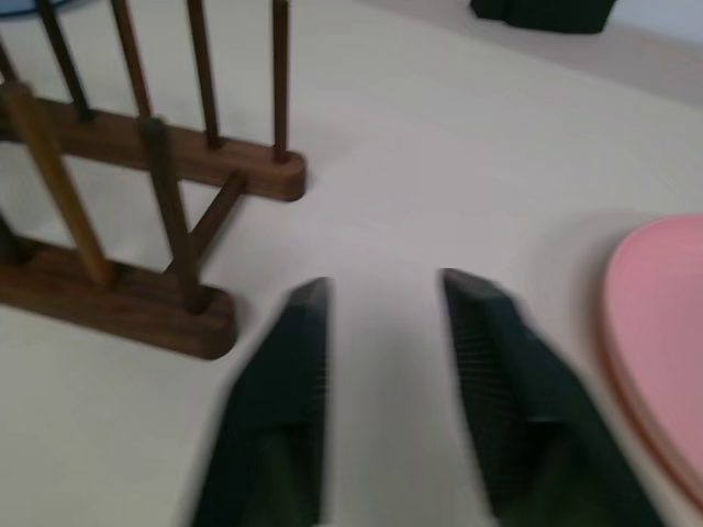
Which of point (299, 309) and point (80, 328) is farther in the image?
point (80, 328)

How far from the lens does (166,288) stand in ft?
0.55

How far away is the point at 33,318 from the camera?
6.89 inches

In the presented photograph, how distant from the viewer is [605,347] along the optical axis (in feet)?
0.61

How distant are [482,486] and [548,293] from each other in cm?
15.2

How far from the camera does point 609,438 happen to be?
2.38 inches

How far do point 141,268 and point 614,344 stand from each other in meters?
0.19

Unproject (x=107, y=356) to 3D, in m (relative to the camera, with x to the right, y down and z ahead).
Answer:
(-0.094, 0.037, 0.168)

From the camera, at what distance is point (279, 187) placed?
9.08 inches

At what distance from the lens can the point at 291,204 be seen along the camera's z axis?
239 millimetres

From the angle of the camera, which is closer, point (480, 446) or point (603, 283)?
point (480, 446)

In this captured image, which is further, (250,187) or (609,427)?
(250,187)

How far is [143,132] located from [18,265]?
100 mm

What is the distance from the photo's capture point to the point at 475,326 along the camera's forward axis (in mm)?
78

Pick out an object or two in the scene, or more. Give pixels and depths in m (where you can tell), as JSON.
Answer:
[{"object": "rack", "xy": [165, 176], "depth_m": 0.121}, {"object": "pink plate", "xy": [659, 331]}]

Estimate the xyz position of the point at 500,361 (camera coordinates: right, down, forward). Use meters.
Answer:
(0.024, 0.015, 0.067)

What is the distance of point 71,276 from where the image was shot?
16.7 centimetres

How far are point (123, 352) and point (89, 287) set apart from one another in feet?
0.10
